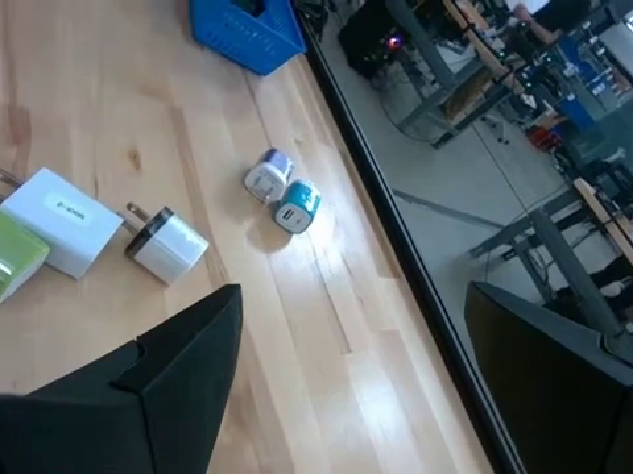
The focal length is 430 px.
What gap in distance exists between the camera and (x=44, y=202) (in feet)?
0.684

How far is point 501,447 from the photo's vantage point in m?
0.374

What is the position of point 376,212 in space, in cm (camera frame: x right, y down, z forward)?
(6.9, -2.8, 48.9)

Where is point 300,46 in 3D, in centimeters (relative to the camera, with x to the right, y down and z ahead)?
(-1.7, -20.4, 45.6)

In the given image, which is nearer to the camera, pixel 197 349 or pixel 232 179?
pixel 197 349

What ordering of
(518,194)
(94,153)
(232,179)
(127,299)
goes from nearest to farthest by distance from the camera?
(127,299), (94,153), (232,179), (518,194)

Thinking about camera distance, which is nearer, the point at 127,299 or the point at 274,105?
the point at 127,299

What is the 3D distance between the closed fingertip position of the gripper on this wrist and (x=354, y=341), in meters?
0.246

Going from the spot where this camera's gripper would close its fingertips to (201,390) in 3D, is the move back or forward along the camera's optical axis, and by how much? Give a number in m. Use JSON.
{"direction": "back", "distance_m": 0.030}

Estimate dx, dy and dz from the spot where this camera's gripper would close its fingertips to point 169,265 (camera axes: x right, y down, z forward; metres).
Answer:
(-0.096, -0.002, 0.134)

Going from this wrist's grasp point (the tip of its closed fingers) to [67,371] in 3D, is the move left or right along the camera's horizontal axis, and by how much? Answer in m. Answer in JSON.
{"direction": "left", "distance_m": 0.127}

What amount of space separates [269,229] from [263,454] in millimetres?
168

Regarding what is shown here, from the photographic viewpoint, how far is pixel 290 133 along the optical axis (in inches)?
17.95

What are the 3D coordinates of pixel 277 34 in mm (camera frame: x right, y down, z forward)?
(-39, -204, 430)

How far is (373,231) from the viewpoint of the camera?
46.2 cm

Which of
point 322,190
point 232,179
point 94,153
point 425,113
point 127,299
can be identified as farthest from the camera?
point 425,113

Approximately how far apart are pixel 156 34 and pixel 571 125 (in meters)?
5.199

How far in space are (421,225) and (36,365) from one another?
265.8 cm

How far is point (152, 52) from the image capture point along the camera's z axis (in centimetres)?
37.2

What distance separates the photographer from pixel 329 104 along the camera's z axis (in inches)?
22.23

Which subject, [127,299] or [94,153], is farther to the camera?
[94,153]

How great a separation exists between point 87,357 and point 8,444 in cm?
19.3

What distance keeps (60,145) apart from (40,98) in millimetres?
37

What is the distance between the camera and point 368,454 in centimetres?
29.0

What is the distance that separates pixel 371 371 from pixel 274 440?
0.112 meters

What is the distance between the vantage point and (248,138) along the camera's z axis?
0.398 metres

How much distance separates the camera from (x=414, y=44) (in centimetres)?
340.1
